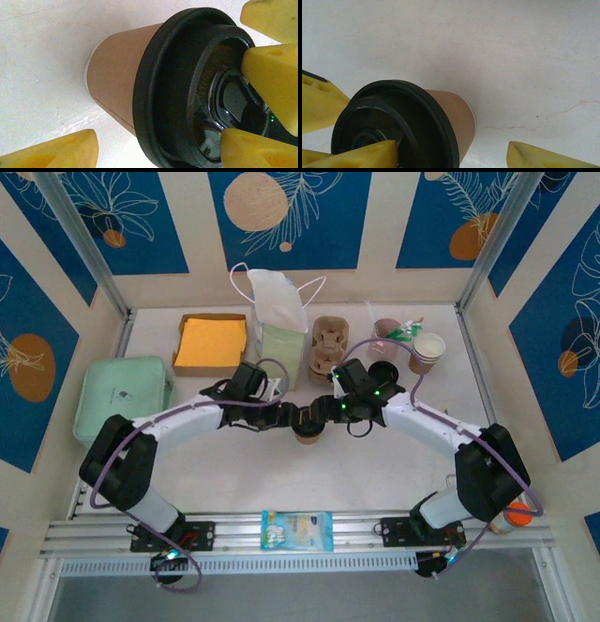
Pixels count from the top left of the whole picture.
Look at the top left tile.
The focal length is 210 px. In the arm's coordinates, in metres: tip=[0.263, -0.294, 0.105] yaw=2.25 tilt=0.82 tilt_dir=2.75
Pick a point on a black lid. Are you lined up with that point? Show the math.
Black lid: at (182, 94)
Where the gripper would land if it went straight down: (158, 139)
Gap right in the image ~ 0.000 m
Gap up in the image ~ 0.023 m
Image right, in the arm's axes = (cos(yaw), sin(yaw)) = (cos(2.25), sin(2.25)) = (-0.628, 0.778)
Image up, in the arm's axes = (-sin(yaw), cos(yaw)) = (-0.778, -0.628)
Move = gap right * image right + gap up * image up = 0.000 * (-0.628, 0.778) + 0.023 * (-0.778, -0.628) = (-0.018, -0.014) m
Goal = tip + move = (0.263, -0.294) + (-0.018, -0.014) = (0.245, -0.308) m
Distance to move = sqrt((-0.018)**2 + (-0.014)**2) = 0.023 m
Lined up (within 0.02 m)? 0.023 >= 0.02, so no
